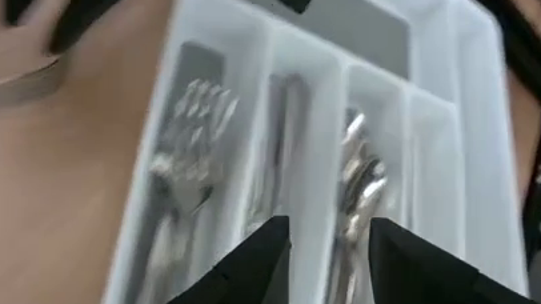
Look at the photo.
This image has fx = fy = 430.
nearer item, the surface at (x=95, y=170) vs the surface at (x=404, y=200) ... the surface at (x=95, y=170)
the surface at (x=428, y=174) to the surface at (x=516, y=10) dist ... 296 mm
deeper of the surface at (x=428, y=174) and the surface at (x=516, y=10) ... the surface at (x=516, y=10)
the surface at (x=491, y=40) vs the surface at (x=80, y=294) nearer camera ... the surface at (x=80, y=294)
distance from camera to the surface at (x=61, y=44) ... 193 mm
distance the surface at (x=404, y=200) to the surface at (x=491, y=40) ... 222 mm
